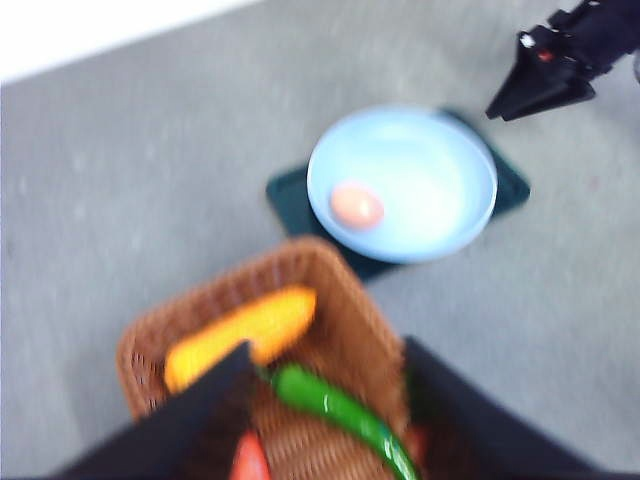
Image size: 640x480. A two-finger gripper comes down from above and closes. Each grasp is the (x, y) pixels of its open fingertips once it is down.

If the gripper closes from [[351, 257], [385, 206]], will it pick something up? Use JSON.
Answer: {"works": true}

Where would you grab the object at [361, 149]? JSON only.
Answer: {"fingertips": [[355, 256], [384, 208]]}

